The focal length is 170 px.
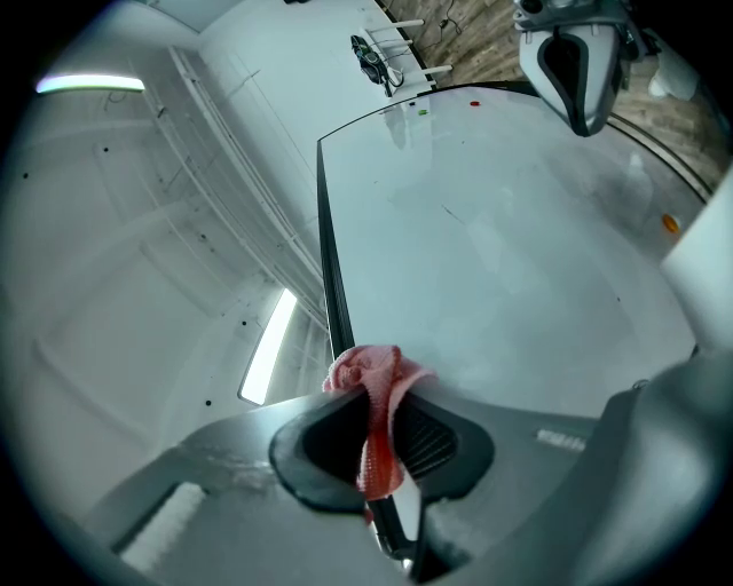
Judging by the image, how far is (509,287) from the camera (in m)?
0.109

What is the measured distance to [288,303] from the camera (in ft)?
5.570

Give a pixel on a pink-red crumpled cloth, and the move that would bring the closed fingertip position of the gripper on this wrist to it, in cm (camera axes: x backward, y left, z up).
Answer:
(369, 380), offset (1.3, 0.8, 0.4)

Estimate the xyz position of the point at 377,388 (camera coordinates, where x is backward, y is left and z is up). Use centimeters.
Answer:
(-9.3, -0.4, -5.3)

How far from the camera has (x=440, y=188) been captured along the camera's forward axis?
0.172 meters

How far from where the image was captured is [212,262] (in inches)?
71.40

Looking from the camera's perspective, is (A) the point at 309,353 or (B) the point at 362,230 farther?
(A) the point at 309,353

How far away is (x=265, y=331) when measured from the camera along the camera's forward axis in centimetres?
129.0

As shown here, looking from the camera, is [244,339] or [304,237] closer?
[244,339]

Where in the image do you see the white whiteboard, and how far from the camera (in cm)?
(504, 263), 11.7 cm

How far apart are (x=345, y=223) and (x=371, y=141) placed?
31.1 centimetres

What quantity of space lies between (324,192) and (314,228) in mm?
2561

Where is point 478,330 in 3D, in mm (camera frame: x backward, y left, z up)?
(-115, -80, -25)

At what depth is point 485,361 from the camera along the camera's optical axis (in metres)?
0.110

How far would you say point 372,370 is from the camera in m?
0.100

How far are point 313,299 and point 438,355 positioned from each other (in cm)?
291.1

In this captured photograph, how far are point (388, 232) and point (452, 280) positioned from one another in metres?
0.087

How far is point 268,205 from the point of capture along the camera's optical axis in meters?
1.804

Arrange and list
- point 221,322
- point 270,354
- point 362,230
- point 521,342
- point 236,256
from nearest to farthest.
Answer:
1. point 521,342
2. point 362,230
3. point 270,354
4. point 221,322
5. point 236,256
